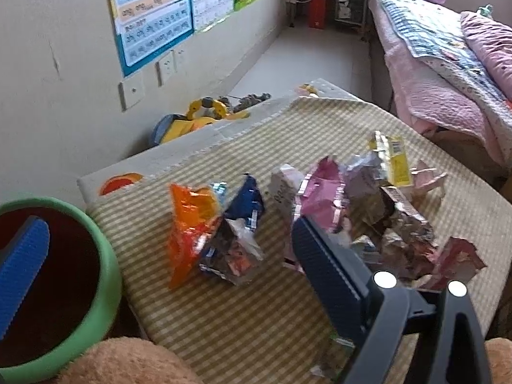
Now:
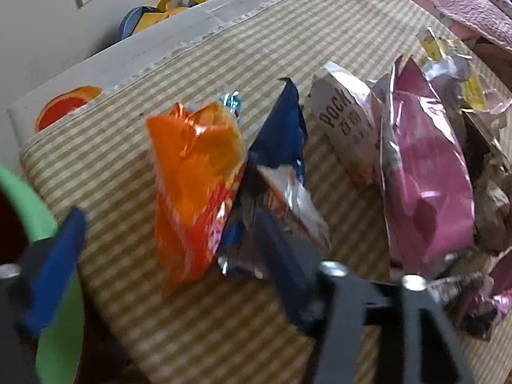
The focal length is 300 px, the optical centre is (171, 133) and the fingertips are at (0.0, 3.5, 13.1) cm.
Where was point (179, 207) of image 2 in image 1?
[178, 234]
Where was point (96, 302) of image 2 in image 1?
[128, 290]
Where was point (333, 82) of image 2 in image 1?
[281, 176]
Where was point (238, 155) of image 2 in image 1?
[215, 211]
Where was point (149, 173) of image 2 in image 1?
[169, 224]
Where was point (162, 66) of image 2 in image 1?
[182, 165]
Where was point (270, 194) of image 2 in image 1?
[231, 233]
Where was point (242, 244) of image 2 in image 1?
[214, 259]
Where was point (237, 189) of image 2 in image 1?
[215, 230]
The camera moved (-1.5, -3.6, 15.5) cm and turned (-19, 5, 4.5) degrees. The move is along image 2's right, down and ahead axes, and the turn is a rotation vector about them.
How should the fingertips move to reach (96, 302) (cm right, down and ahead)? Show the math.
In image 1: (128, 290)
Lens distortion: large, but it has little effect on this depth
Corrected for the turn = (128, 290) rotated by (19, -5, -4.5) degrees = (114, 183)
Parallax in y = 183 - 302 = -119 px
Pixels from centre = 183 - 133 = 50 px
Depth = (focal length * move down - pixels from centre * move ahead) / parallax = (300 * (-3.6) - 50 * 15.5) / (-119) = (-1080 - 775) / (-119) = -1855 / (-119) = 15.6 cm
Right of the camera: about -4.5 cm
Down from the camera: about 10.2 cm
Offset = (right, down, depth) - fingertips = (-4.5, 10.2, 15.6) - (0.0, 3.5, 13.1) = (-4.5, 6.7, 2.5) cm
Between the fingers? no
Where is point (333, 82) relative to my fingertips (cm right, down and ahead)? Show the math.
In image 1: (281, 176)
Lens distortion: too large to triangulate
Depth: about 19.3 cm
Right of the camera: about 11.8 cm
Down from the camera: about -3.7 cm
Offset = (right, down, depth) - fingertips = (11.8, -3.7, 19.3) - (0.0, 3.5, 13.1) = (11.8, -7.2, 6.2) cm
Between the fingers? no
